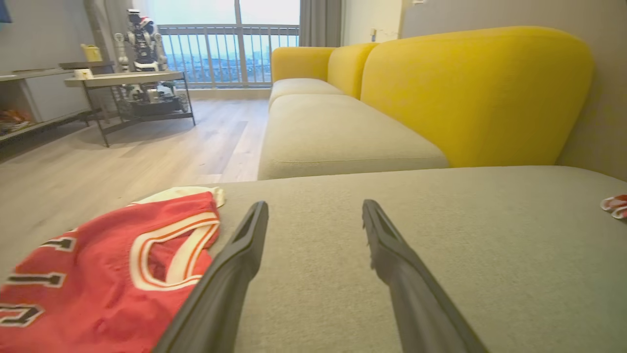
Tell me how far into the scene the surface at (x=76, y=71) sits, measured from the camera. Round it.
It's 155 centimetres away.
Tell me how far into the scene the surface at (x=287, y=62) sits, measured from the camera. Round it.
It's 268 centimetres away.
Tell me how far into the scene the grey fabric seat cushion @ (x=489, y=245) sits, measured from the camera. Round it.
It's 29 centimetres away.
